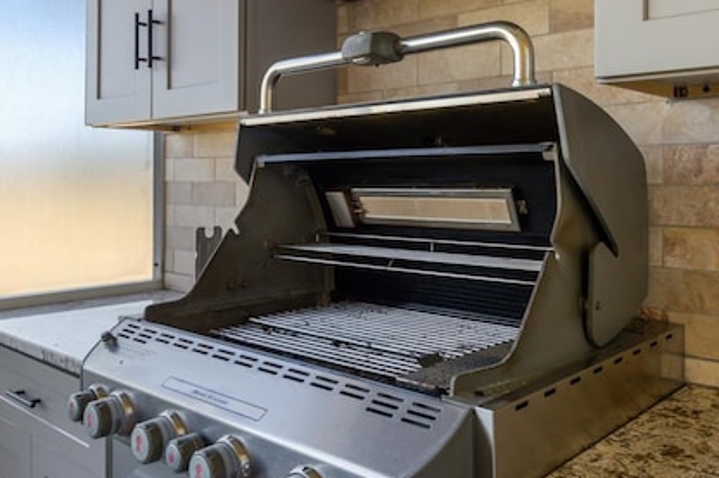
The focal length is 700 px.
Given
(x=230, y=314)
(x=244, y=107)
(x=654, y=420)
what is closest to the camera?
(x=654, y=420)

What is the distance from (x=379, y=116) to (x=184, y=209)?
5.07ft

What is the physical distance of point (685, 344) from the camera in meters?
1.49

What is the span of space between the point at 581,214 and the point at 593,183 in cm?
5

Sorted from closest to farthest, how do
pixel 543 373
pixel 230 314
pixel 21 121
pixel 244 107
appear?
pixel 543 373
pixel 230 314
pixel 244 107
pixel 21 121

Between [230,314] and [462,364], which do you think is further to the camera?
[230,314]

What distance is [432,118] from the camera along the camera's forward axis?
1.32m

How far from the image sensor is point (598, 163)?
116 centimetres

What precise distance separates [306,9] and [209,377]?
124cm

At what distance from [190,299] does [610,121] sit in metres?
0.91

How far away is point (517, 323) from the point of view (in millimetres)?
1388

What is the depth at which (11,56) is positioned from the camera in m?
2.32

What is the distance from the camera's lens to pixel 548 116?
122cm

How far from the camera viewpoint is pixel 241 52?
1.90 m

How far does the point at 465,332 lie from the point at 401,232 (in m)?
0.31

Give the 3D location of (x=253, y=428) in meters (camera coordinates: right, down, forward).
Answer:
(-0.16, 0.29, 1.07)

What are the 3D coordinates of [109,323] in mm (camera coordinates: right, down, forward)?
(-736, 250, 2072)

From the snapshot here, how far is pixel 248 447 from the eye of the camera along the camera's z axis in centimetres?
107

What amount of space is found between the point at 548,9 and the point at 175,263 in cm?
168

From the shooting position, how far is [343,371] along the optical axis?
3.56 feet

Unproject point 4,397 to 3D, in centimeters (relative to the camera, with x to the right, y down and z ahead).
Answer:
(-101, 45, 200)

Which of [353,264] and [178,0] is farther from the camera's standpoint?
[178,0]

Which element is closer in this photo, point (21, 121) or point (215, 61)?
point (215, 61)
